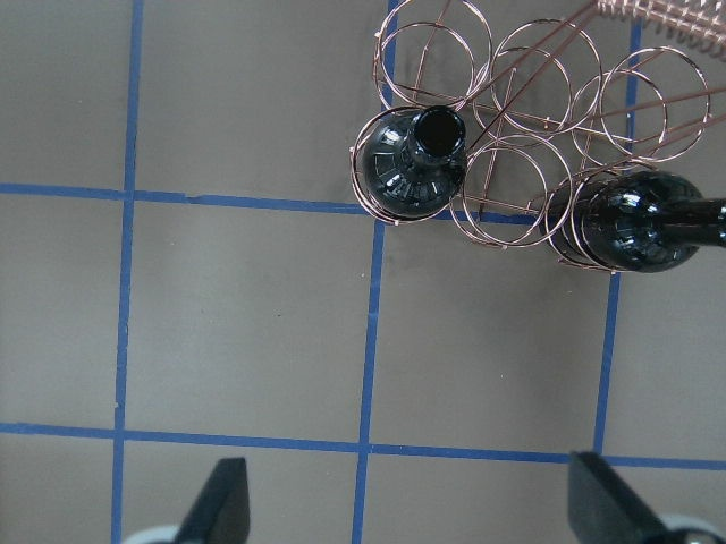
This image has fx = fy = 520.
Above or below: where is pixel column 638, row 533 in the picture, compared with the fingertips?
Pixel column 638, row 533 appears below the fingertips in the picture.
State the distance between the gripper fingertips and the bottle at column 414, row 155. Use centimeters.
16.0 cm from the fingertips.
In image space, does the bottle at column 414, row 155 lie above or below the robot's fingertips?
In the picture, the bottle at column 414, row 155 is above the robot's fingertips.
